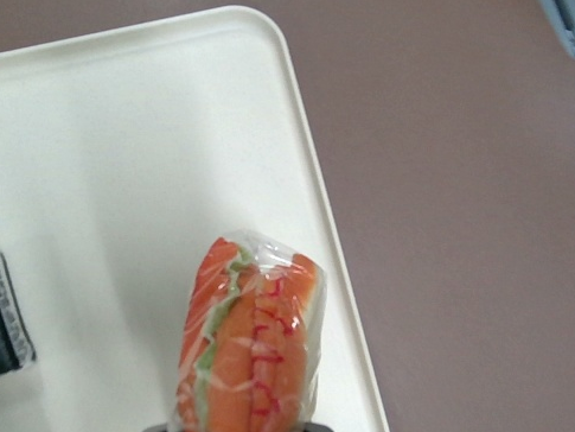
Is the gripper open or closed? Open, with its tips apart
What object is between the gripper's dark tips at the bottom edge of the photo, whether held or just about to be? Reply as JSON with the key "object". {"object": "hot dog in clear plastic wrap"}
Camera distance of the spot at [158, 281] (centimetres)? Roughly 28.7 cm from the viewpoint.
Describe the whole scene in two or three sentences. A cream tray with a raised rim and rounded corner rests on a plain brownish surface. On it are a hot dog in clear plastic wrap and, at the left edge of the photo, part of a black object. A bit of something blue shows in the top right corner.
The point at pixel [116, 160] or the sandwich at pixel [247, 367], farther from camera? The point at pixel [116, 160], it's more distant.
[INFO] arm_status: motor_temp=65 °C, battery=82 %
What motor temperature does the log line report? 65 °C
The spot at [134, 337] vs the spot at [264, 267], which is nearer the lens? The spot at [264, 267] is closest.
